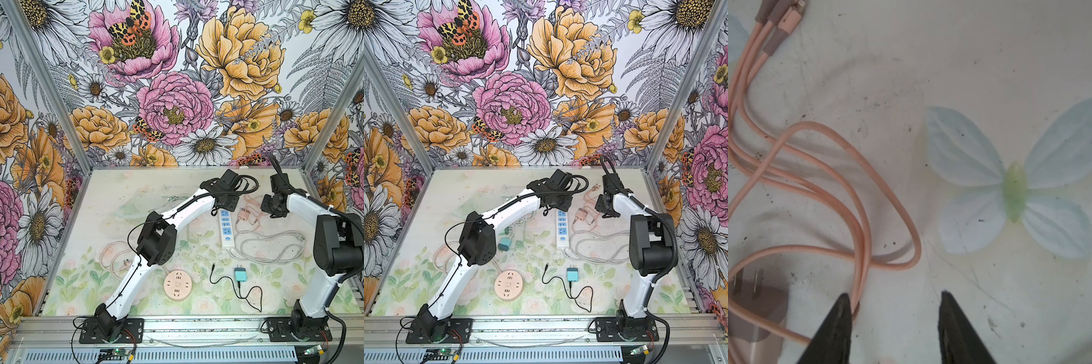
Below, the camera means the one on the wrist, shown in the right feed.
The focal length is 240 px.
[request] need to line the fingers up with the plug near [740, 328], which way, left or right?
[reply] left
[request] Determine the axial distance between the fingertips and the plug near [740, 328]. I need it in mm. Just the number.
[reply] 19
